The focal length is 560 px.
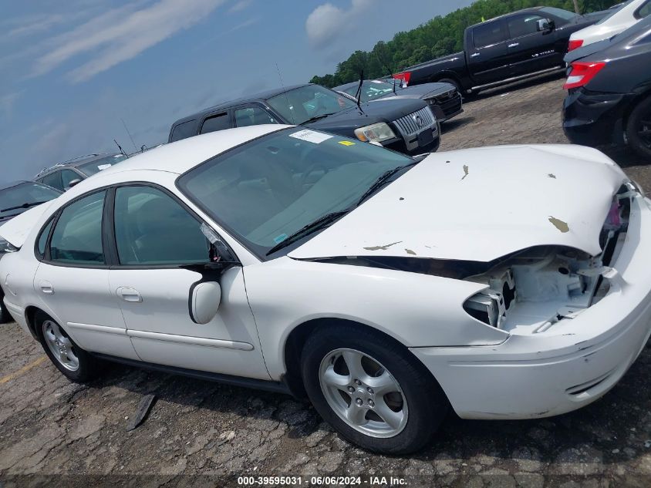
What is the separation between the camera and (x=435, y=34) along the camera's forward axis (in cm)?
5634

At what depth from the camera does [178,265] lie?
3.14 metres

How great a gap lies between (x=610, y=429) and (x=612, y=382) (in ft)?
1.09

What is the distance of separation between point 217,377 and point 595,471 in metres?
1.99

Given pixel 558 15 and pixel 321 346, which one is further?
pixel 558 15

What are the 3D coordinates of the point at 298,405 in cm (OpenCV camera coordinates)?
(-16, 96, 333)

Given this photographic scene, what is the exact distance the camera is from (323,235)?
2781mm

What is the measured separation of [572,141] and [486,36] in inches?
359

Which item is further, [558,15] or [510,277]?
[558,15]

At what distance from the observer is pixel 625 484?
2.15 metres

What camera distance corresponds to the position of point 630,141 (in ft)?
17.1

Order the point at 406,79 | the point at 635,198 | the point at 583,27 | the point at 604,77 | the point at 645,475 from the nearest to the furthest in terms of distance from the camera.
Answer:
the point at 645,475 → the point at 635,198 → the point at 604,77 → the point at 583,27 → the point at 406,79

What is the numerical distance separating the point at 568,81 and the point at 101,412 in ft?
16.9

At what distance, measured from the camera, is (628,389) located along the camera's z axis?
2634 millimetres

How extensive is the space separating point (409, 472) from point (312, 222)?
1309 millimetres

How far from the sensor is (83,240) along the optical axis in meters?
3.82

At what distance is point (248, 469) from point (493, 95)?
13.2m

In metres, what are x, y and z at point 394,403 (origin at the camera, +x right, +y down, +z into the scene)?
(0.32, 0.73, 2.59)

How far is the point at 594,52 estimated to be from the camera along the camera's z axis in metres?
5.42

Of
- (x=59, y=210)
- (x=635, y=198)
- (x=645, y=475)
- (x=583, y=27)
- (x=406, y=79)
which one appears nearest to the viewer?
(x=645, y=475)

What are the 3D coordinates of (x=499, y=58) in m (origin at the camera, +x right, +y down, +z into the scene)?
(4.12, -4.40, 13.33)

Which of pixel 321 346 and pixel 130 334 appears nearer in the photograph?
pixel 321 346

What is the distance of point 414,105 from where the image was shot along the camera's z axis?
7.53 m
